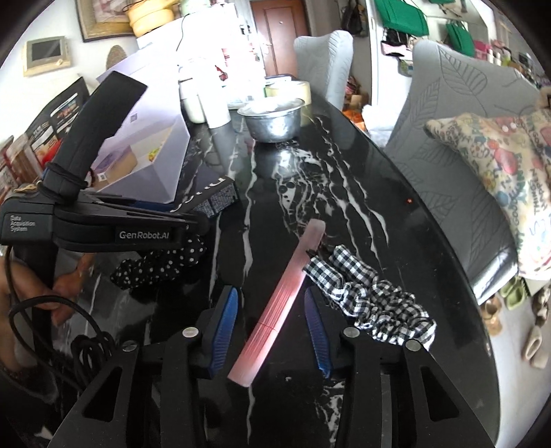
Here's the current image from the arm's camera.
**What distance separates point column 283, row 339 from the camera? A rough figure will do.**
13 centimeters.

**For this image, determine the depth of point column 277, row 91. A rough figure will do.**
It's 38 centimeters away.

**Using depth, how far is point column 277, row 91 from point column 302, row 89? A rough figure will do.**
About 5 centimeters, straight-line.

**distance from camera to point column 417, row 112? A rough figure will do.**
That's 31 centimeters.

**Point column 379, row 311 and point column 320, row 73: which of them is farther from the lens?**
That's point column 320, row 73.

